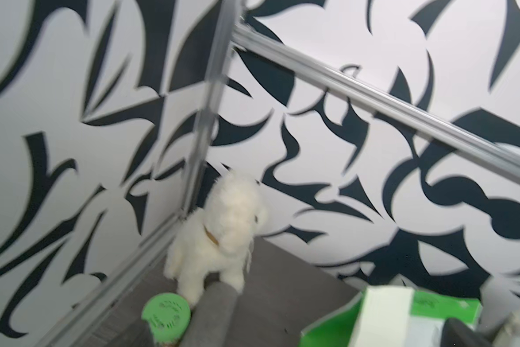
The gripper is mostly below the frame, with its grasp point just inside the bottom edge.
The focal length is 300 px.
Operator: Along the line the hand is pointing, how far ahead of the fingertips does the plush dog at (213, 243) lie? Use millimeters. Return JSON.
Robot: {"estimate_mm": 304}
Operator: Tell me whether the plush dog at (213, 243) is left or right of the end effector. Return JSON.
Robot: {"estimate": "left"}
